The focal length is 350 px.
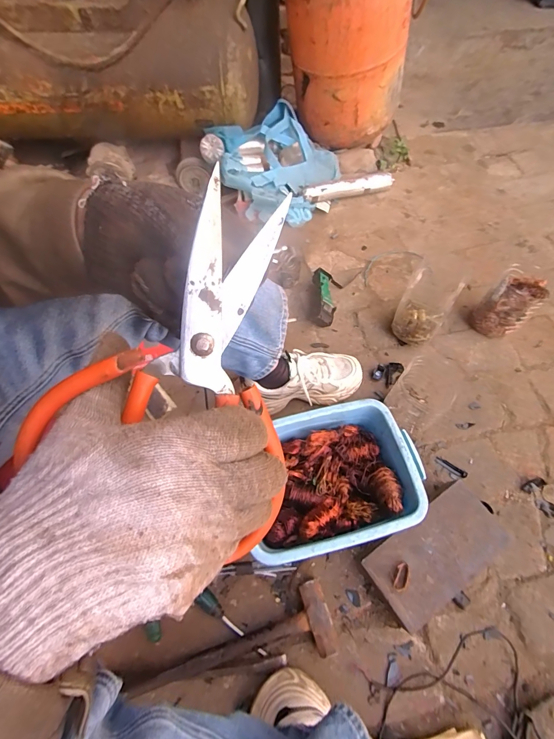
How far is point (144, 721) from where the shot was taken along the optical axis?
0.241 metres

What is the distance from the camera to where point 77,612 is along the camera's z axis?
0.129 metres

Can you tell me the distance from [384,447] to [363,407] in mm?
73

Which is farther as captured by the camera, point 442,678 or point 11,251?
point 442,678

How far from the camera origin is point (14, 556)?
12.8cm

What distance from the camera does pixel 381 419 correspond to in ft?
1.803

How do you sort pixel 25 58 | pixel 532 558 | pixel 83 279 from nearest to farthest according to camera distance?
pixel 83 279 → pixel 532 558 → pixel 25 58

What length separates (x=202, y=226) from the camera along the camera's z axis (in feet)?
0.550

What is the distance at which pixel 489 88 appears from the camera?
1233 millimetres

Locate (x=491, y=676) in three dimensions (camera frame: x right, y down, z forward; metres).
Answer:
(0.315, 0.450, 0.508)

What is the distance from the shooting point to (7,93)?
0.858 m

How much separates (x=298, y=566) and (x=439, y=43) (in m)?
1.733

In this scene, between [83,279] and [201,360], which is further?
[83,279]

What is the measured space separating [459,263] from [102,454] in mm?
954

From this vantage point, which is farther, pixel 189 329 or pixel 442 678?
pixel 442 678

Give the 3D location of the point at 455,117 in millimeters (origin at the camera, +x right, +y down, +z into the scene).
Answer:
(606, -854, 1173)

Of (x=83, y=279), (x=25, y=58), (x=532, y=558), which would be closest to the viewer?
(x=83, y=279)

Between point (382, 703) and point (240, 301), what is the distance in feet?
2.043

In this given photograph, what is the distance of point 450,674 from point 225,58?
128.8 centimetres

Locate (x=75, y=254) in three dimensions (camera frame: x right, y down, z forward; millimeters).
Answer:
(-134, -76, 229)

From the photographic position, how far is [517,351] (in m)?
0.753

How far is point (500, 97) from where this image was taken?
47.92 inches

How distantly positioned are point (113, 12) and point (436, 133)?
96.8 centimetres
